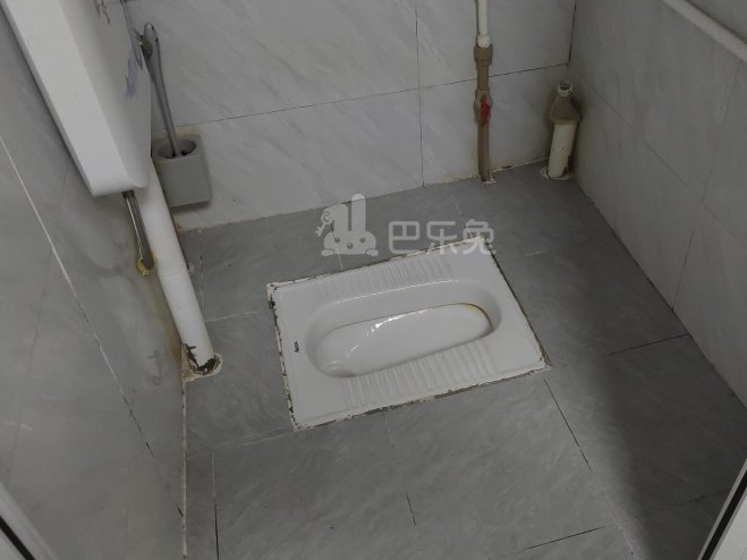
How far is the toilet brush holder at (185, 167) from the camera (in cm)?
151.4
